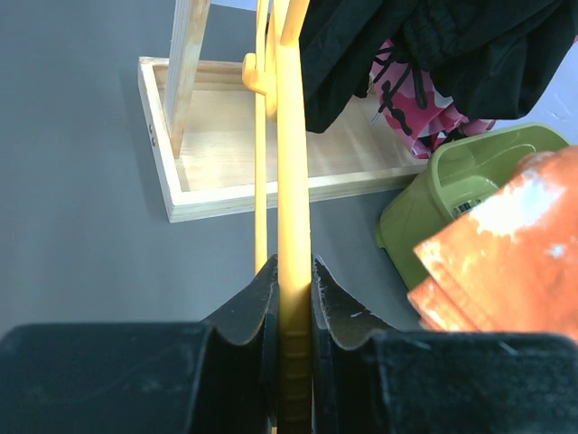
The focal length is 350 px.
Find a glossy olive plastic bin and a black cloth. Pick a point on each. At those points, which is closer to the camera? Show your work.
Glossy olive plastic bin: pixel (406, 225), depth ≈ 52.0 cm
Black cloth: pixel (490, 54), depth ≈ 32.4 cm
Compare the depths: 32.4 < 52.0
Answer: black cloth
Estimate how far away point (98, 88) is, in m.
0.502
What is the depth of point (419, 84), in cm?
40.4
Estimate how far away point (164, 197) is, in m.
0.452
